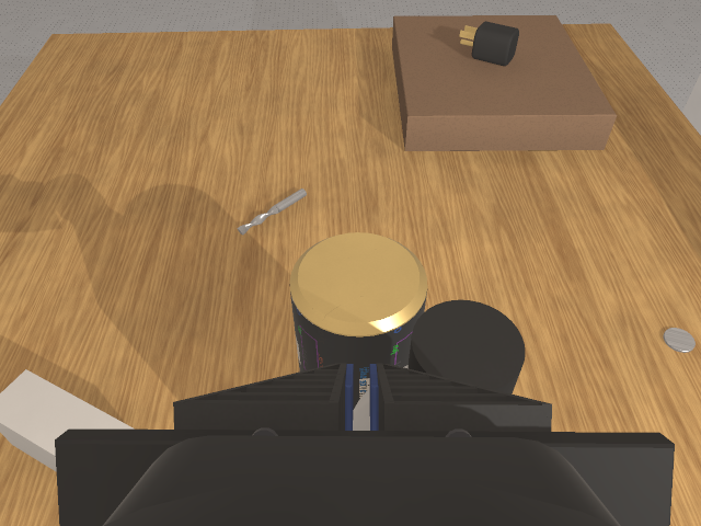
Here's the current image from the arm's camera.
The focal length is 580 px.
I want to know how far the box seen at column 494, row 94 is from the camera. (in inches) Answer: 21.5 inches
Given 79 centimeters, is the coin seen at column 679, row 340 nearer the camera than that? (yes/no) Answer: yes
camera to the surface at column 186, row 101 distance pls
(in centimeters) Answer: 61.3 centimeters
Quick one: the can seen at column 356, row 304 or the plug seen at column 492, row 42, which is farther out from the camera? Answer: the plug
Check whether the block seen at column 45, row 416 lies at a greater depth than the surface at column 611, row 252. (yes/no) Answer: no
